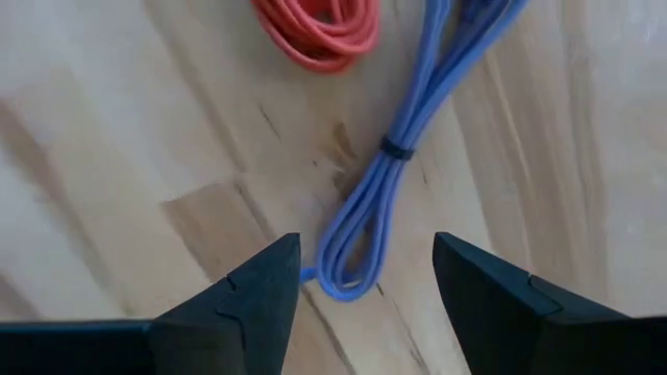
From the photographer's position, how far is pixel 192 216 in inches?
6.05

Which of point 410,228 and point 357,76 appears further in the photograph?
point 410,228

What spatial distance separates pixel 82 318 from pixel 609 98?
26.9cm

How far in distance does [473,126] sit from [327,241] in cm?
7.9

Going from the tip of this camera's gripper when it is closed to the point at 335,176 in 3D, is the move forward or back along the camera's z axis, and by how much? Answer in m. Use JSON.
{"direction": "forward", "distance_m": 0.039}

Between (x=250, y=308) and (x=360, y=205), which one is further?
(x=360, y=205)

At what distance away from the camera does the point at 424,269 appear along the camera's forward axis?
0.546 feet

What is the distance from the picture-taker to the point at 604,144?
5.68 inches

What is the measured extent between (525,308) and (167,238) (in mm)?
150

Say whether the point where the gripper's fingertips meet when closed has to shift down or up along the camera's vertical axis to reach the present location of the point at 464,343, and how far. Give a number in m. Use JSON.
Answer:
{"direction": "down", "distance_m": 0.022}

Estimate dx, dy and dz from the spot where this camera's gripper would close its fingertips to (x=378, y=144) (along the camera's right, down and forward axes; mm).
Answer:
(6, -37, 34)

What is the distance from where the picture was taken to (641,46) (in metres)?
0.13

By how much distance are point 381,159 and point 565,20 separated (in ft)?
0.28

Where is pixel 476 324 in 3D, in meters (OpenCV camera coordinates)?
(0.032, 0.033, 0.080)

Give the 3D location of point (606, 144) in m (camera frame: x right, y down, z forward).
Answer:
(0.115, -0.019, 0.144)

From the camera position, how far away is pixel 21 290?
0.548 feet

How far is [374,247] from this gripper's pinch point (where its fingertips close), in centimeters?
4.4

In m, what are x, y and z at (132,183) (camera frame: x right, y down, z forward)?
(-0.091, -0.002, 0.148)

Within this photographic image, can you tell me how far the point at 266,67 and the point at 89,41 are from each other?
67 millimetres

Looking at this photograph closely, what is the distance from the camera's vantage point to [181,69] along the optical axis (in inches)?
5.15

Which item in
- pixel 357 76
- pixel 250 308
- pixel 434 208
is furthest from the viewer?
pixel 434 208

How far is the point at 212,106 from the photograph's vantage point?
13.6 cm

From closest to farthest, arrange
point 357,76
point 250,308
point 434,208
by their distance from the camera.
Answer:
point 250,308 → point 357,76 → point 434,208

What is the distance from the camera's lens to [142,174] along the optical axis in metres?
0.15

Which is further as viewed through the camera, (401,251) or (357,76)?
(401,251)

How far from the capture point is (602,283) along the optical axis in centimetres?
17.1

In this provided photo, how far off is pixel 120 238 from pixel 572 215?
21.3cm
